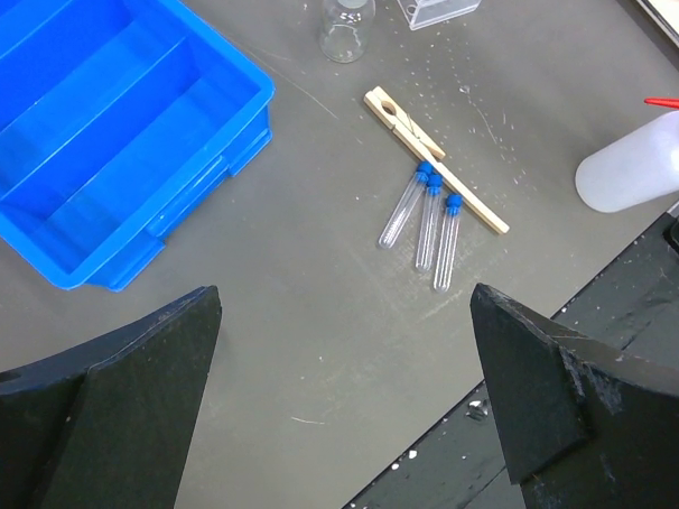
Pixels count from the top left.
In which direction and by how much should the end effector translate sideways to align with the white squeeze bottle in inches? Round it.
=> right: 9 inches
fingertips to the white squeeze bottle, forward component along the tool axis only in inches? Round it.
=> 7 inches
